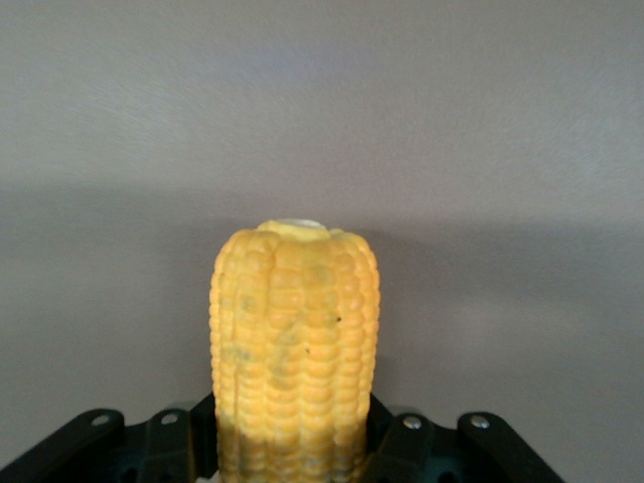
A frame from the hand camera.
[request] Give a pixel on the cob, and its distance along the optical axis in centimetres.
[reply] (295, 343), 10 cm
